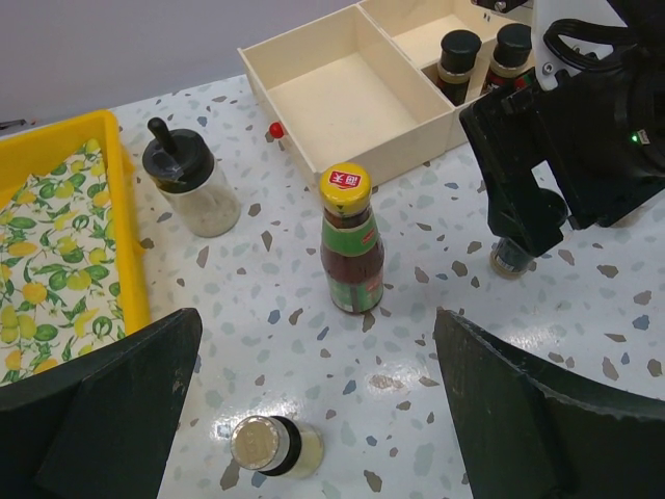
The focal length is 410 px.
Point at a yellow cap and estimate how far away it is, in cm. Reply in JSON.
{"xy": [345, 184], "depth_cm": 24.9}
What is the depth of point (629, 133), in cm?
18.3
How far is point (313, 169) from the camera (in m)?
0.40
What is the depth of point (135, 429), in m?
0.10
